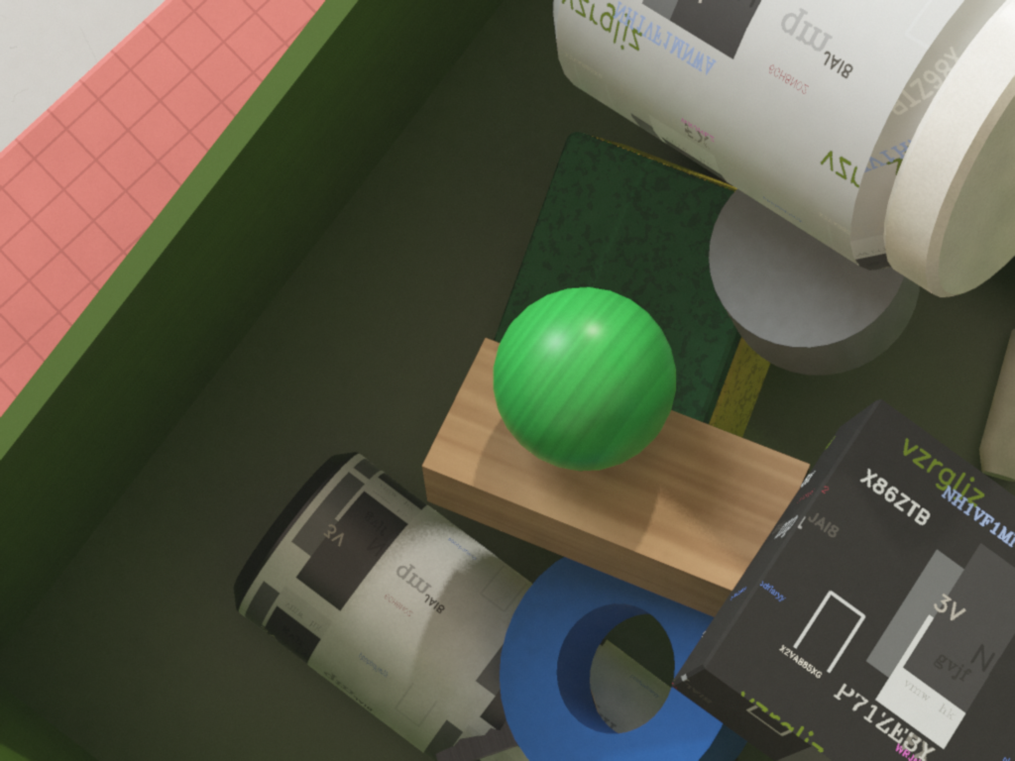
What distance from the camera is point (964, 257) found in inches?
25.32

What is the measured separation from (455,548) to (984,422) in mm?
157

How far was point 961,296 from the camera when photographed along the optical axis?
80.0 cm

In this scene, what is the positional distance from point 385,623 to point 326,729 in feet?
0.203

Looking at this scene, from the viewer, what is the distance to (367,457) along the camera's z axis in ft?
2.606

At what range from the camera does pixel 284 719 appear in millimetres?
785

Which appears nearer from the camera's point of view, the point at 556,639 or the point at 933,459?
the point at 933,459

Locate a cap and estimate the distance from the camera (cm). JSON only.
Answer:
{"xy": [803, 293], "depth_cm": 69.2}

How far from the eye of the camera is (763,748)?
65.5cm

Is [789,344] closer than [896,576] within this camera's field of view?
No

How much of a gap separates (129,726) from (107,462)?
8.6 centimetres

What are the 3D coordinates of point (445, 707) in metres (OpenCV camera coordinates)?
(-0.016, 0.084, 0.737)

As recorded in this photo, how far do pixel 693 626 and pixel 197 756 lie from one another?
16.5 cm

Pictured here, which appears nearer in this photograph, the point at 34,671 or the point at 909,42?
the point at 909,42

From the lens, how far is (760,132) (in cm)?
63.5

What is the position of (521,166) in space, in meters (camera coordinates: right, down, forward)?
(0.004, -0.060, 0.804)

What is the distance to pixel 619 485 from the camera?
0.679 metres

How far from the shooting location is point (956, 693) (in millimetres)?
642

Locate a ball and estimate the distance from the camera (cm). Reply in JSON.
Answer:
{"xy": [584, 379], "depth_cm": 64.7}
